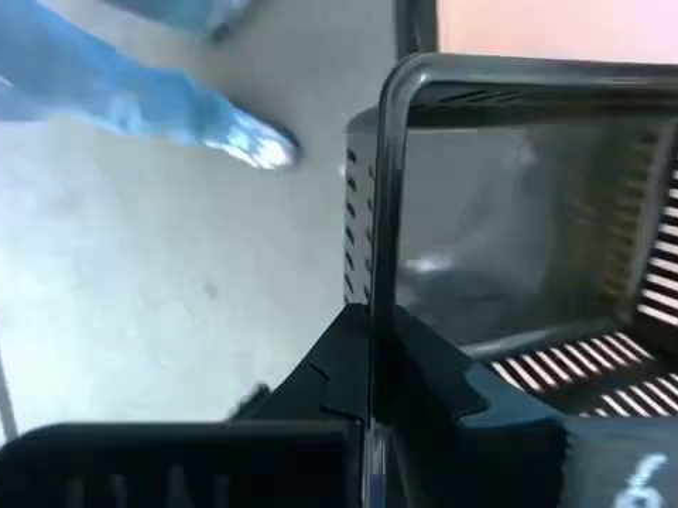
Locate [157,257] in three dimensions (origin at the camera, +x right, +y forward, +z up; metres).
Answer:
(-0.420, 1.061, -0.008)

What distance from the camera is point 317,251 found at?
0.930m

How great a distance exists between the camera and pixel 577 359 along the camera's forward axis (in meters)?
0.210

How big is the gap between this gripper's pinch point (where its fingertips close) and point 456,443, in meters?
0.050

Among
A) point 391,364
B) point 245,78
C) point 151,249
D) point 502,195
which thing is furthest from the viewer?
point 151,249

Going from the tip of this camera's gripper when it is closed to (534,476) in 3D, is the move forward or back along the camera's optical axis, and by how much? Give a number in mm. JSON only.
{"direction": "back", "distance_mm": 67}

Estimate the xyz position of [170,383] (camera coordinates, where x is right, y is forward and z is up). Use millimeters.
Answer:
(-421, 1139, -322)

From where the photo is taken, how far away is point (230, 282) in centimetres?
101.1

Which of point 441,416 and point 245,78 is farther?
point 245,78

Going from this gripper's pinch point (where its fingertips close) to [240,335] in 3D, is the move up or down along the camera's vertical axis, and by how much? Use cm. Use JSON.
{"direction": "down", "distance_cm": 16.4}

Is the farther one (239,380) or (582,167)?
(239,380)

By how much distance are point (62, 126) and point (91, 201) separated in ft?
0.597

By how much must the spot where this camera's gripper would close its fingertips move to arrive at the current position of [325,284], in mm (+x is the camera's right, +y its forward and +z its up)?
(-38, 831, -43)

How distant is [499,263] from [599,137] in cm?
7.4

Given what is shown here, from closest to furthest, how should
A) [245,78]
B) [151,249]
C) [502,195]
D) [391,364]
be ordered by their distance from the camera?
1. [391,364]
2. [502,195]
3. [245,78]
4. [151,249]

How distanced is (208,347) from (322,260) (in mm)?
371

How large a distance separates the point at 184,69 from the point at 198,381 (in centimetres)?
70.7

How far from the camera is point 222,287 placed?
40.17 inches

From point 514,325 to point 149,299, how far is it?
1.037 metres

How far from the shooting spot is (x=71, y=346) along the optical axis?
1.222 m

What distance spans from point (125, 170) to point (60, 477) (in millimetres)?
1123

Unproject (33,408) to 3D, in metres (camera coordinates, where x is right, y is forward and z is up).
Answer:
(-0.894, 1.329, -0.453)

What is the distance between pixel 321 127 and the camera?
87.3 cm

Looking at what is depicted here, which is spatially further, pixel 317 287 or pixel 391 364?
pixel 317 287

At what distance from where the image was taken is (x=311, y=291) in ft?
3.129

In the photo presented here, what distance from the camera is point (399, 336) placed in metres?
0.089

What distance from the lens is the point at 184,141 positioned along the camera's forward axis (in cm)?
80.9
